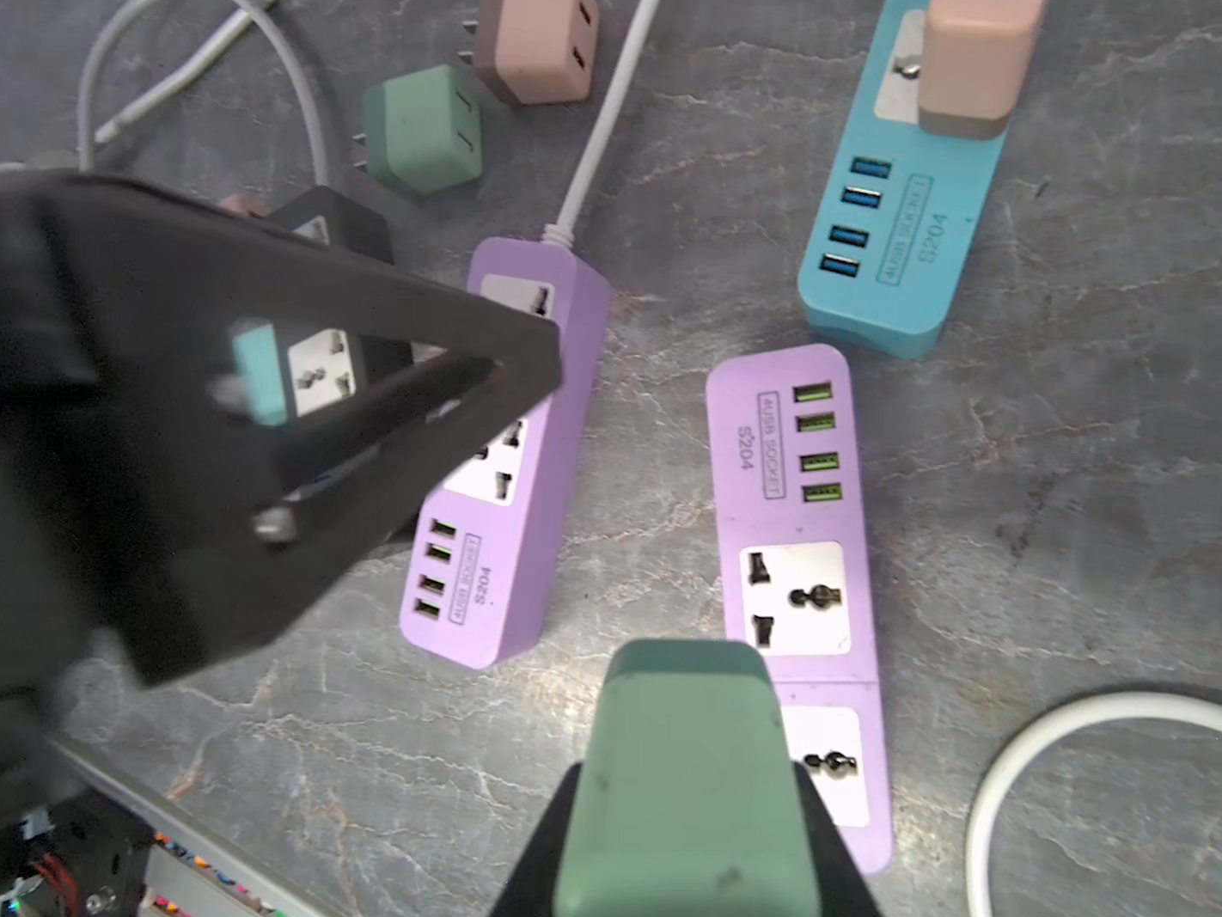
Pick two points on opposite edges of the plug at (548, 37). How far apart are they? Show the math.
Real span ≈ 5.1 cm
Edges: (475, 37), (597, 37)
Span in the image = 597 - 475 = 122 px
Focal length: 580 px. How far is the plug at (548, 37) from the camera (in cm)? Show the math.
Distance = focal length * real span / span in the image = 580 * 5.1 / 122 = 24.2 cm
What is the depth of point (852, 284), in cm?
19.0
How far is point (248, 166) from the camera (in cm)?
32.6
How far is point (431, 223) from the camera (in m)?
0.284
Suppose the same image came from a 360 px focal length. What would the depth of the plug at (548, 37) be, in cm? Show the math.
Distance = focal length * real span / span in the image = 360 * 5.1 / 122 = 15.0 cm
